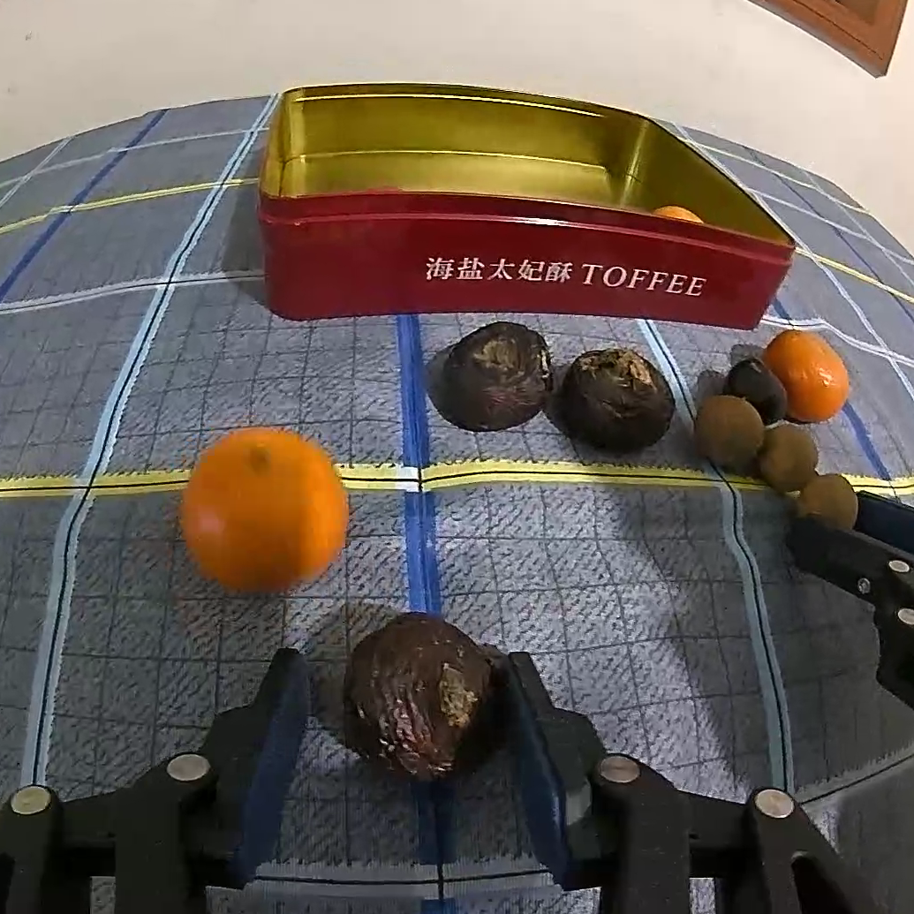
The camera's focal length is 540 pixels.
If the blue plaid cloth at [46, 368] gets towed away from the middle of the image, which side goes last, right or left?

right

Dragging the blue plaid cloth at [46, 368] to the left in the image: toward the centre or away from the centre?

away from the centre

